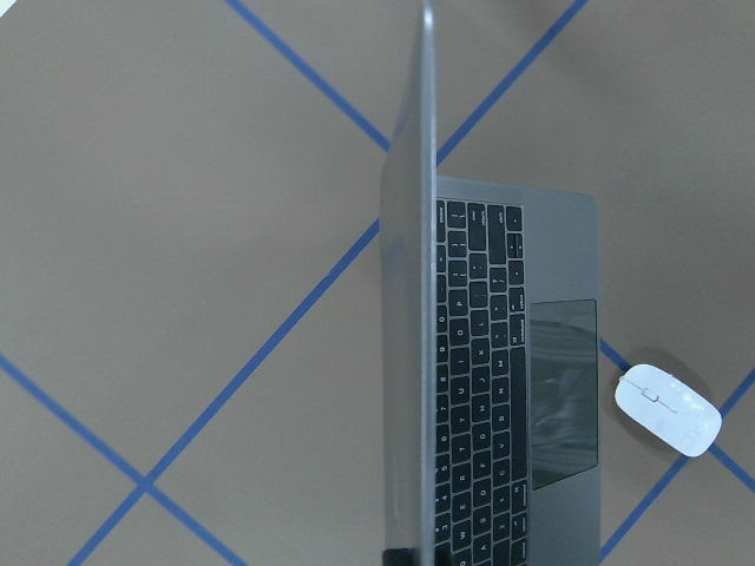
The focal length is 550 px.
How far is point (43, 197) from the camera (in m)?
0.52
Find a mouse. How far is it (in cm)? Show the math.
Position in the image: (651, 395)
Edges: (623, 375), (713, 441)
Apparent size = sqrt((713 - 623)^2 + (441 - 375)^2) = 112 px
True size: about 11.0 cm
Depth = focal length * true size / apparent size = 550 * 11.0 / 112 = 54.0 cm
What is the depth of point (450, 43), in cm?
54.6
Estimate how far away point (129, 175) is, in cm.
52.7
